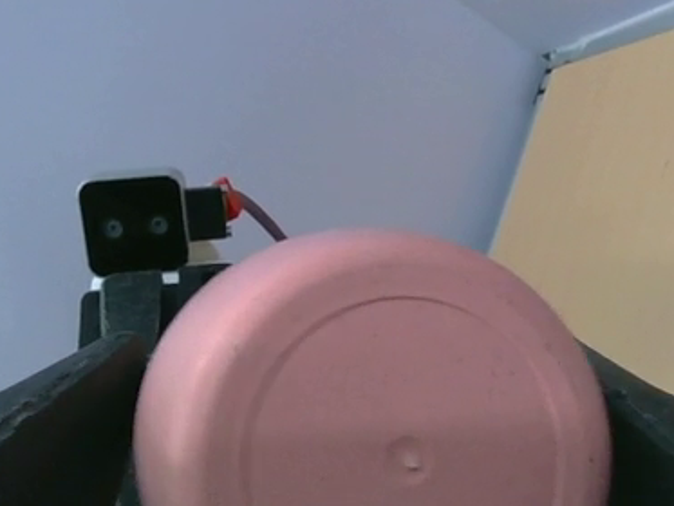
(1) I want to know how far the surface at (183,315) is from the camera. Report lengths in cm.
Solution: Around 10.3 cm.
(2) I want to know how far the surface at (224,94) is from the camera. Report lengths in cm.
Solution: Around 73.7 cm.
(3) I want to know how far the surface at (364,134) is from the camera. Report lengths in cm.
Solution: Around 80.3 cm.
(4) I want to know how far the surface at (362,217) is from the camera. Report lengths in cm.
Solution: Around 80.1 cm.
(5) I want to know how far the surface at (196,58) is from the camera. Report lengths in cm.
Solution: Around 72.5 cm.
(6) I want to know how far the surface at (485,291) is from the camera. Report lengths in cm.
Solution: Around 9.7 cm.
